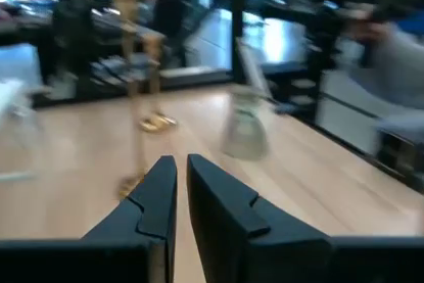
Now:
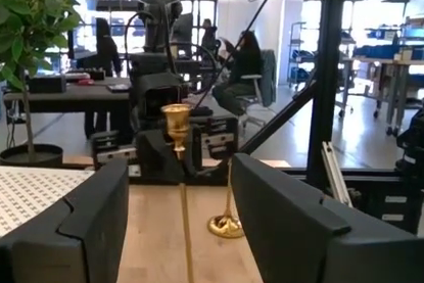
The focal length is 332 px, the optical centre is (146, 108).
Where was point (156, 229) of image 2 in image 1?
[90, 138]
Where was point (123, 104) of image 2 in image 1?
[44, 35]
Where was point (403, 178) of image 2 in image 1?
[308, 65]
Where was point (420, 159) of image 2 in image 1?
[321, 46]
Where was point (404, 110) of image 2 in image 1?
hidden
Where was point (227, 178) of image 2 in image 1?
[155, 86]
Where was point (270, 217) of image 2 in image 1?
on the gripper
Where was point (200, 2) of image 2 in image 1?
out of view
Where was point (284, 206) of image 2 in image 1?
on the gripper
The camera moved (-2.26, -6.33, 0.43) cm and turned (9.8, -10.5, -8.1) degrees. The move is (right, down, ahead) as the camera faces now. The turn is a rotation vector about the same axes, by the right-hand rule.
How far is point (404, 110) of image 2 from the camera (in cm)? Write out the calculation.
Same point in image 1: hidden, so can't triangulate
Depth ~ 404.8 cm
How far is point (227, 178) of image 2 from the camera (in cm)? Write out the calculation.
Same point in image 1: (155, 86)
Lens distortion: small
Without the rotation = (155, 86) rotated by (-9.8, 10.5, 8.1) degrees = (216, 149)
Parallax in y = 149 - 178 = -29 px
Pixels from centre = 149 - 108 = 41 px
Depth = (focal length * move down - pixels from centre * move ahead) / parallax = (332 * (-6.33) - 41 * 0.43) / (-29) = (-2101.56 - 17.63) / (-29) = -2119.19 / (-29) = 73.1 cm
